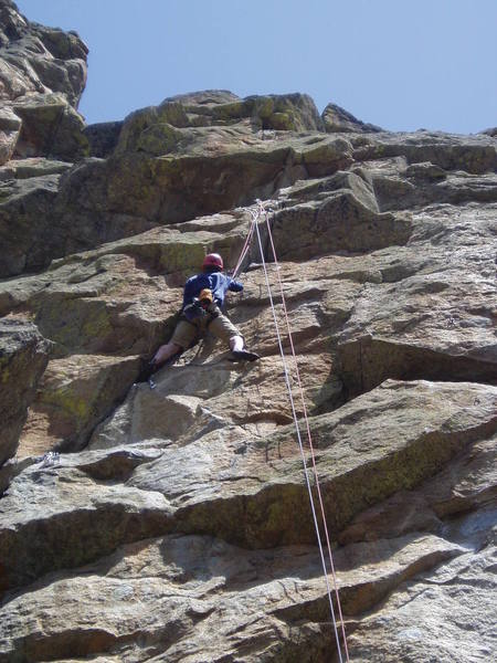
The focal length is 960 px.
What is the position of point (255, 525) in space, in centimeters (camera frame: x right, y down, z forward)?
(6, 153, 761)

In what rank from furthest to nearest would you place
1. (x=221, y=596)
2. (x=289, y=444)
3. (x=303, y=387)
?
(x=303, y=387)
(x=289, y=444)
(x=221, y=596)

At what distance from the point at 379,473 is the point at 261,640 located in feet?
5.64

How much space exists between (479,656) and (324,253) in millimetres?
8195

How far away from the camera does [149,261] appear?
46.4 feet

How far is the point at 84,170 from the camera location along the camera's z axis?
17281 mm

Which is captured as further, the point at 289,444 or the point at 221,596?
the point at 289,444

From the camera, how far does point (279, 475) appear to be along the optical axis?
7.79 metres

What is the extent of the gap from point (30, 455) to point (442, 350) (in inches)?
171

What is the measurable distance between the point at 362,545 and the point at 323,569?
0.37 meters

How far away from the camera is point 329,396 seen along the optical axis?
968 cm

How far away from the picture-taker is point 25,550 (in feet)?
25.5

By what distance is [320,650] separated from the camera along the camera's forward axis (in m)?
6.42

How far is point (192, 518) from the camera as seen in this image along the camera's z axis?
25.5 ft

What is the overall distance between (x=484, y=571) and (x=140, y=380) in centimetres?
573

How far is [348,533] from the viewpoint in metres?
7.34

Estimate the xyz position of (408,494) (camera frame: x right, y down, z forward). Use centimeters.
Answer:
(124, 127, 748)

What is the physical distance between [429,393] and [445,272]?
314cm

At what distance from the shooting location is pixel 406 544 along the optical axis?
23.0 feet

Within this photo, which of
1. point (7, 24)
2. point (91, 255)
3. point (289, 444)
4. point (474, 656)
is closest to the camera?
point (474, 656)

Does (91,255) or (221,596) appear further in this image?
(91,255)

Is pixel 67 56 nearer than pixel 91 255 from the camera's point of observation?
No

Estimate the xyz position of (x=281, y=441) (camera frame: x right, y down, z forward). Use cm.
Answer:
(28, 96, 838)
